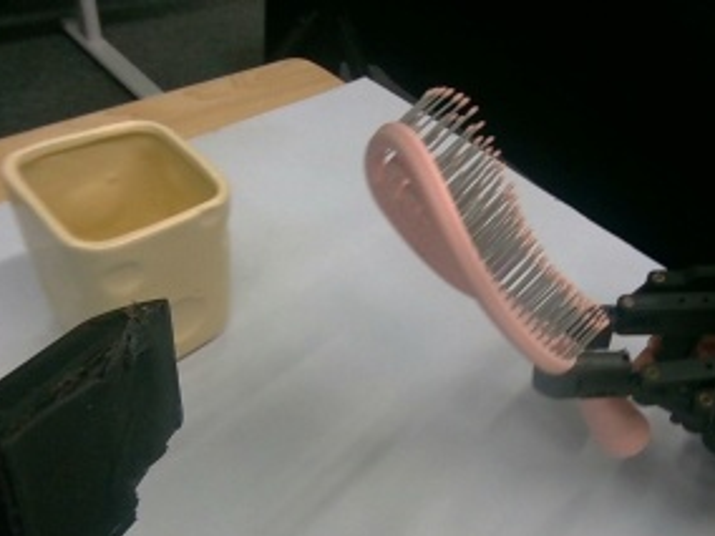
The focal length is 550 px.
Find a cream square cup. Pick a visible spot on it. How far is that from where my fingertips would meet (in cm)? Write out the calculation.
Where the fingertips would meet: at (441, 338), depth ≈ 11.4 cm
Cream square cup: at (119, 195), depth ≈ 30.7 cm
Forward = object depth − fingertip depth = 30.7 − 11.4 = 19.3 cm
Right of the fingertips ≈ -16.5 cm
Down from the fingertips ≈ -6.8 cm
Distance = √(forward² + right² + down²) = √(19.3² + (-16.5)² + (-6.8)²) = 26.3 cm
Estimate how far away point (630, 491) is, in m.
0.334
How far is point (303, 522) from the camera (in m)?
0.280
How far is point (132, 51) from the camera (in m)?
1.645
